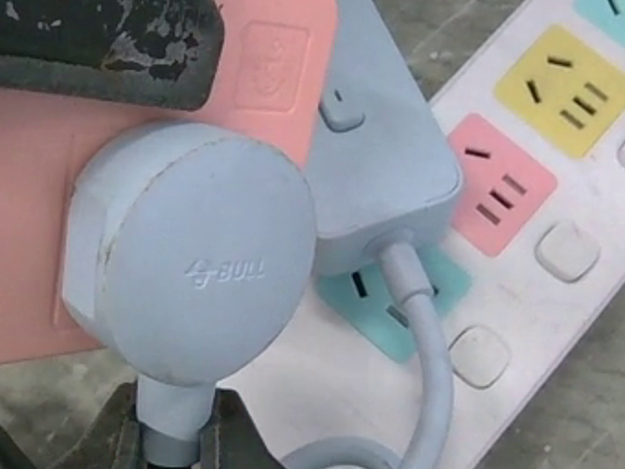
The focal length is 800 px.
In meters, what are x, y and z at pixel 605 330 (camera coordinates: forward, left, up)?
(0.267, -0.093, -0.031)

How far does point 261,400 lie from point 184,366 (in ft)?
0.361

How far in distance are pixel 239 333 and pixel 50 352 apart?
2.8 cm

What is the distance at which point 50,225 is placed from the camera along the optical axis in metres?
0.107

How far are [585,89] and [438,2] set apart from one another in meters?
0.068

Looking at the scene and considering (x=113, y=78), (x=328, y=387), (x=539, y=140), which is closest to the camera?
(x=113, y=78)

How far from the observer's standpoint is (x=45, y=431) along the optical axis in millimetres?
233

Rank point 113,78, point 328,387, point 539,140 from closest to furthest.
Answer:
point 113,78 < point 328,387 < point 539,140

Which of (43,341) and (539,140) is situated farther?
(539,140)

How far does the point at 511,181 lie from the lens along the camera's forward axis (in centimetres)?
24.6

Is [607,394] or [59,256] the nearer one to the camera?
[59,256]

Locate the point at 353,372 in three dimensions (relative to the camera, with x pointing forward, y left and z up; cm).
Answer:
(22.0, -1.1, -3.8)

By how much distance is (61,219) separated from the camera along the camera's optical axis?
10.8cm

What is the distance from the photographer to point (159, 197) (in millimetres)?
100

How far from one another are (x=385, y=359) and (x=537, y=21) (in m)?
0.120

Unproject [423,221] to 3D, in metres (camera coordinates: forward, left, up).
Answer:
(0.213, -0.028, 0.003)

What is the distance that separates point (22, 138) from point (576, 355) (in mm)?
209

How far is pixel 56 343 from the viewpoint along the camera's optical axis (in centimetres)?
11.2

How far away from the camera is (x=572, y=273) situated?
0.778 feet

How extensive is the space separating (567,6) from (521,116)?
0.043 metres

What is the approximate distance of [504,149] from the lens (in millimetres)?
249

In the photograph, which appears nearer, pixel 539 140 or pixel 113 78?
pixel 113 78

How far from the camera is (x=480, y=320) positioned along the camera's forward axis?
0.230 m
